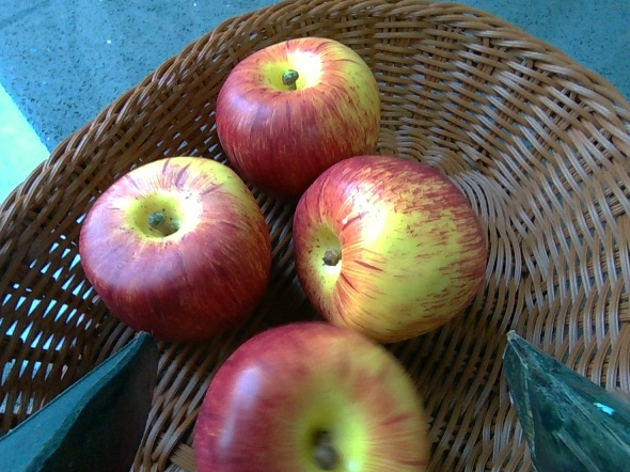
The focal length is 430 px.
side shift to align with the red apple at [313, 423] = 2 millimeters left
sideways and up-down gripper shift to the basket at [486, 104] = 103 millimeters right, 26 millimeters up
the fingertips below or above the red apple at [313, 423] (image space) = above
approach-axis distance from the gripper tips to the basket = 171 millimeters
